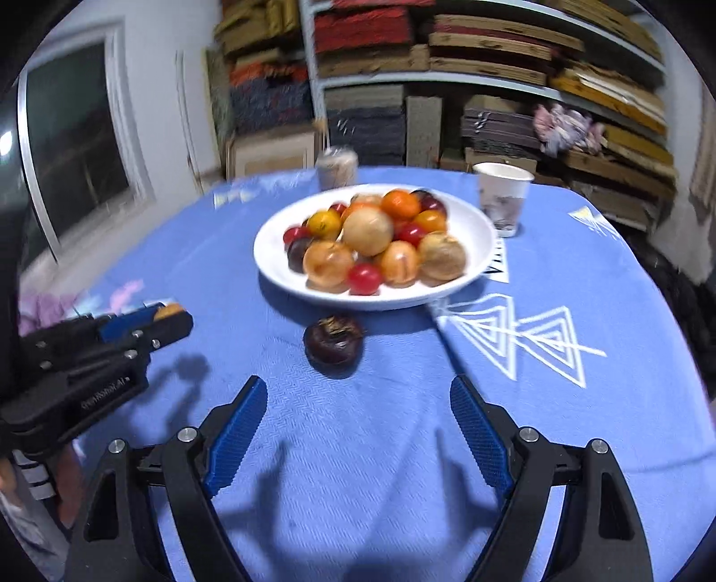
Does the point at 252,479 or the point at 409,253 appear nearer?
the point at 252,479

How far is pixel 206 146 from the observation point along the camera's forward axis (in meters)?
1.215

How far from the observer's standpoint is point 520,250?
0.931 ft

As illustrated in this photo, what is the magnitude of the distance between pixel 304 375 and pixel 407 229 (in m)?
0.161

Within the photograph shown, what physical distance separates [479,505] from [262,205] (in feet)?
1.699

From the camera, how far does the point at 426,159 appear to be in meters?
1.182

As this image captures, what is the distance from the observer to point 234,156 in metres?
1.305

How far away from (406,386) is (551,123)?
51.90 inches

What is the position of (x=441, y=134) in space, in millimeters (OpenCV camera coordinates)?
(389, -819, 1099)

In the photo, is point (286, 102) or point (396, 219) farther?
point (286, 102)

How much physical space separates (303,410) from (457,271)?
0.161 metres

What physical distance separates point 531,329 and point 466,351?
0.071m

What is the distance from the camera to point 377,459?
13.9cm

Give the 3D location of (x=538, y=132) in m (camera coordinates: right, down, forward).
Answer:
(0.773, -0.748, 0.831)

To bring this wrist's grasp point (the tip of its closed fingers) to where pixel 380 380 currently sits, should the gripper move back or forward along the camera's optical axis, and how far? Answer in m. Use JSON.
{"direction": "forward", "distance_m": 0.051}

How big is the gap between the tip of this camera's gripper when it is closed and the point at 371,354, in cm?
6.7

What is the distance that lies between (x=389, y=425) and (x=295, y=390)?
0.068 meters

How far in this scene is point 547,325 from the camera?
195 mm

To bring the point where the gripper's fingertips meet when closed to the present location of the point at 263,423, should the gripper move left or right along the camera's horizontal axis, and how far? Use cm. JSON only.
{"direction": "left", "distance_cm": 6.4}

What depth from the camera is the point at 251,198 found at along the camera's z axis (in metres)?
0.506

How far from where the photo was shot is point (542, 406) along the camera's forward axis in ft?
0.473

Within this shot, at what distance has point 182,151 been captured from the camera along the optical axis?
1.088 m

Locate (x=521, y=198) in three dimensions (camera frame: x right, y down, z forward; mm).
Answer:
(193, -128, 271)

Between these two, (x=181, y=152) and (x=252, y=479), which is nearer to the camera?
(x=252, y=479)

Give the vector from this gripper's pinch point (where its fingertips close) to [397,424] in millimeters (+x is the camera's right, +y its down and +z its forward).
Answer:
(21, 35, 25)

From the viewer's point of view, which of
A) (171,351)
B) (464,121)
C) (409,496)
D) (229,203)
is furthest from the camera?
(464,121)

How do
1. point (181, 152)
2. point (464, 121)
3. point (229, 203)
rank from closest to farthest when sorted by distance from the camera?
1. point (229, 203)
2. point (464, 121)
3. point (181, 152)
